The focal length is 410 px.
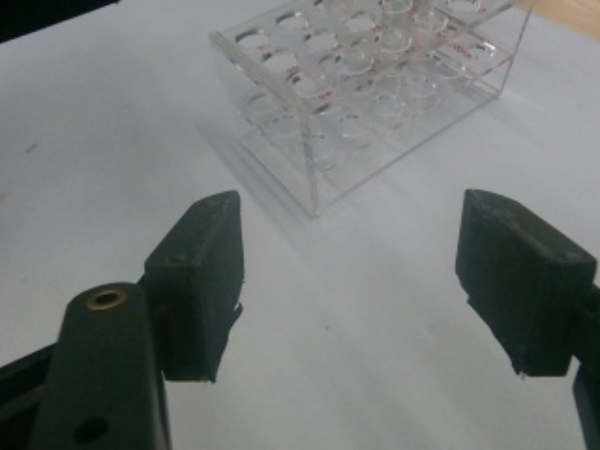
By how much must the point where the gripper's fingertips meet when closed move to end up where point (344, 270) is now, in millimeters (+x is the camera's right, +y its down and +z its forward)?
(7, 14, 90)

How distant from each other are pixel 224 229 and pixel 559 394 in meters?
0.155

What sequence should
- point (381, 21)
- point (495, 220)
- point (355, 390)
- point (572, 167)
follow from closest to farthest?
point (495, 220) → point (355, 390) → point (381, 21) → point (572, 167)

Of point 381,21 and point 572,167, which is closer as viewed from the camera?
point 381,21

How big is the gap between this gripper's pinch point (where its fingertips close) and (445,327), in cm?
9.3

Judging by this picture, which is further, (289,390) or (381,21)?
(381,21)

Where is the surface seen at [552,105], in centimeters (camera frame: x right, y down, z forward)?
(16.1, -7.6, 25.0)

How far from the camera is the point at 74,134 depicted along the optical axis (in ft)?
0.921

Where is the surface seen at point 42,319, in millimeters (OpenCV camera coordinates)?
(-126, 47, 205)

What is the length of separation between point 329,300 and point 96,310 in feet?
0.438

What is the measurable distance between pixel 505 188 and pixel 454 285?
0.069m

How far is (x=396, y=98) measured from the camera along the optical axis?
0.673 ft

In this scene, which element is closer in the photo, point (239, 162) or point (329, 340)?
point (329, 340)

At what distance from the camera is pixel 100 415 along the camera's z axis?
52 millimetres

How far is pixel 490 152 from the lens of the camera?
0.234m

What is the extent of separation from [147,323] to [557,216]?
0.211 meters

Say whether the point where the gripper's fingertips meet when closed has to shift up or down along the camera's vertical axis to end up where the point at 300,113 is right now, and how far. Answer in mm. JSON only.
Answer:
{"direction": "up", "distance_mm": 54}

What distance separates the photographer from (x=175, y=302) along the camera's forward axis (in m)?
0.076

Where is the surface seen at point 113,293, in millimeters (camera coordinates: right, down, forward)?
(-34, 12, 75)

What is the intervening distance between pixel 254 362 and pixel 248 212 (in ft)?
0.273

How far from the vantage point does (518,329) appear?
8.2cm

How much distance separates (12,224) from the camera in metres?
0.242

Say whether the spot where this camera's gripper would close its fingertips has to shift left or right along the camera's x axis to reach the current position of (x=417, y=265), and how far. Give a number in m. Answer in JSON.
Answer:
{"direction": "right", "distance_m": 0.043}

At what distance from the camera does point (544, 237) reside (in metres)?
0.079

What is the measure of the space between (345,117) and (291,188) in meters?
0.061

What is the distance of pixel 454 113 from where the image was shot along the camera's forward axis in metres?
0.253

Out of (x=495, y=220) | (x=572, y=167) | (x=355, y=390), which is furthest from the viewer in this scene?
(x=572, y=167)
